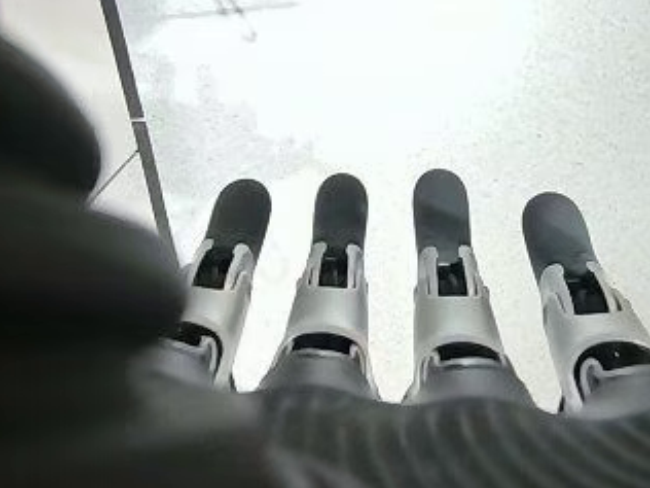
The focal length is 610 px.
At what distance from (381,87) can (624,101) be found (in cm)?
23.6

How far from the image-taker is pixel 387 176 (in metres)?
0.613

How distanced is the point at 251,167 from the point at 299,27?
5.68 inches

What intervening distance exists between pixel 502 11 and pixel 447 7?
0.169 feet

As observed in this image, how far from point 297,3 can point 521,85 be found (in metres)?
0.226

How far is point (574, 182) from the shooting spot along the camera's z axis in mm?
614

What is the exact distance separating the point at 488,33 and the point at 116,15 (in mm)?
338

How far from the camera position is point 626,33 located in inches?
21.76

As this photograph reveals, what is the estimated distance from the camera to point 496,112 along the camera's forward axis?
585 mm

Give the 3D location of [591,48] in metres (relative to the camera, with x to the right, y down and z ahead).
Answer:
(0.250, -0.183, 0.558)

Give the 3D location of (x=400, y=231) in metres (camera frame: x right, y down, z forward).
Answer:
(0.079, -0.013, 0.639)

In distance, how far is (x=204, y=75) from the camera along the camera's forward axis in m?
0.569

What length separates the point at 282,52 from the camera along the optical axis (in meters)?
0.561

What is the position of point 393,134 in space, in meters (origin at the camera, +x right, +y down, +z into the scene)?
(0.068, -0.107, 0.595)

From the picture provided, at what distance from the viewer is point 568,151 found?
602 mm

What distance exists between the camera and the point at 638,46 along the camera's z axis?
557mm

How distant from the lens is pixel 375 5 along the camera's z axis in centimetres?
54.3

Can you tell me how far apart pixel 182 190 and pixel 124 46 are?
0.485ft
